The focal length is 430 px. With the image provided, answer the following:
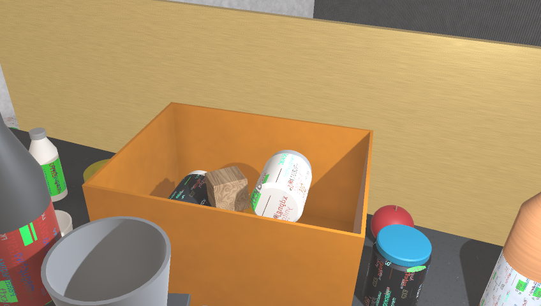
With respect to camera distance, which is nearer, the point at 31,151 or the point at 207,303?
the point at 207,303

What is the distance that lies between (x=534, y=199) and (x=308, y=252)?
0.31 metres

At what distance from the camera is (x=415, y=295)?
677mm

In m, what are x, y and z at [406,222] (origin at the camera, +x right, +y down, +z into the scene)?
(0.256, 0.131, 0.815)

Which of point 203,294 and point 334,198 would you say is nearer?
point 203,294

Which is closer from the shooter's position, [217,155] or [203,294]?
[203,294]

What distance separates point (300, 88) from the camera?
1.08 meters

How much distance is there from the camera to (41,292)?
31.9 cm

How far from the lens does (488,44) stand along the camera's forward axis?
895mm

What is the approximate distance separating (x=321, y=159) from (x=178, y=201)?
13.53 inches

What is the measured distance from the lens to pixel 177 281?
0.68 m

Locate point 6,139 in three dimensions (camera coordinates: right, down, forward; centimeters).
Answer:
(-16.7, -0.9, 27.5)

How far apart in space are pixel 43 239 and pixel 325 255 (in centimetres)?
36.6

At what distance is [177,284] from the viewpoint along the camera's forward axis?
68.0cm

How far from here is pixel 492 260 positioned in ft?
2.73

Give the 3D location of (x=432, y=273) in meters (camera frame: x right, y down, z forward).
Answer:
(0.297, 0.222, 0.796)

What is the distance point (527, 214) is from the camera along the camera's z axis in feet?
1.88

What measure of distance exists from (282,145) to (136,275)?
531 millimetres

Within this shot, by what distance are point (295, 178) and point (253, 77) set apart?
51.5cm

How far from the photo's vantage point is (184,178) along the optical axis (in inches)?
30.44

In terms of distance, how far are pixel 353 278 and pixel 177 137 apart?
48.5 centimetres
